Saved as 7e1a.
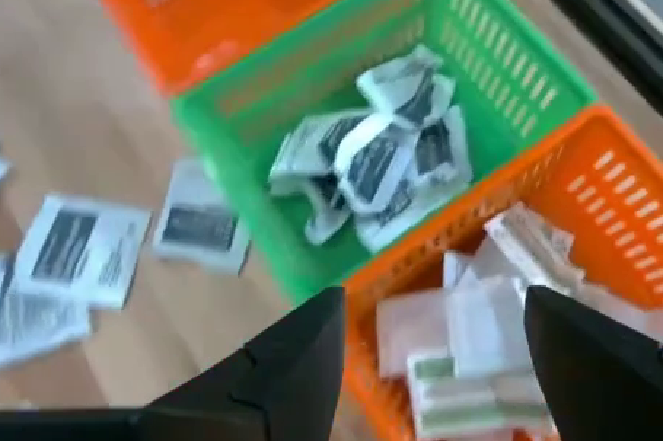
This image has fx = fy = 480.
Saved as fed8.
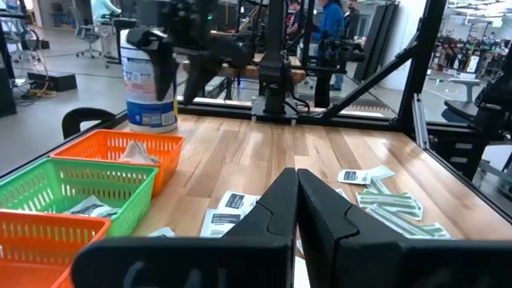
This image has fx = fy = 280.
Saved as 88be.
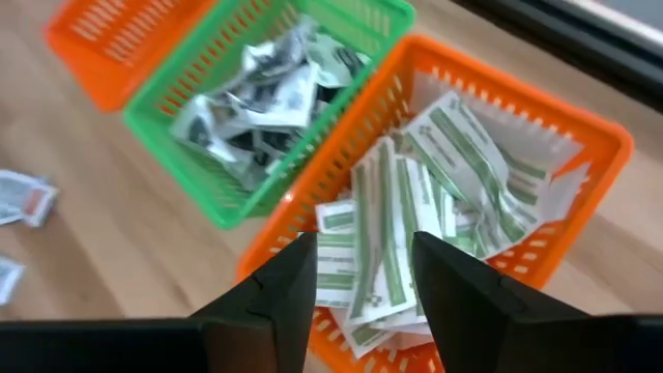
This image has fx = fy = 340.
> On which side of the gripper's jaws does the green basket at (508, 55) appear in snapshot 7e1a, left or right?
Right.
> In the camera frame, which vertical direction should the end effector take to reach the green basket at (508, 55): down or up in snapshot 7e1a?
Up.
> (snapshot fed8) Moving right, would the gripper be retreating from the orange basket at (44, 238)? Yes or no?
Yes.
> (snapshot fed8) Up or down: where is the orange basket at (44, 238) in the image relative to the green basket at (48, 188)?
Down.
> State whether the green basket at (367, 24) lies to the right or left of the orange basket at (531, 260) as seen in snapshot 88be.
Left.
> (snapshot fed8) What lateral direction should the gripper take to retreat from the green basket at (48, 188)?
Right.
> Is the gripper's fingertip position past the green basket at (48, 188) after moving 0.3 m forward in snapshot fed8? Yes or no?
Yes.
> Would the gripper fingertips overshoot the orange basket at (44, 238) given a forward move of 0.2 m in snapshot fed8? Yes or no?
Yes.
